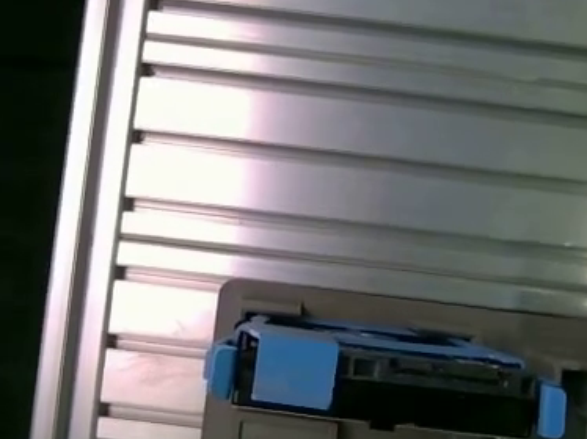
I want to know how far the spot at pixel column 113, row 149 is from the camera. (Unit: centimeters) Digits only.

36.6

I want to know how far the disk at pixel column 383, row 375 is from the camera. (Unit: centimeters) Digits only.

20.2

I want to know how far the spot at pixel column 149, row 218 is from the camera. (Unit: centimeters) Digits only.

36.3

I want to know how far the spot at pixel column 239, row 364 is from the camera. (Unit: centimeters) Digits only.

20.1

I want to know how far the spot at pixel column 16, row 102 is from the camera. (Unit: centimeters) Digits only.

118.3

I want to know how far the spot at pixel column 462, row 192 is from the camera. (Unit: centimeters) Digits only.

36.0

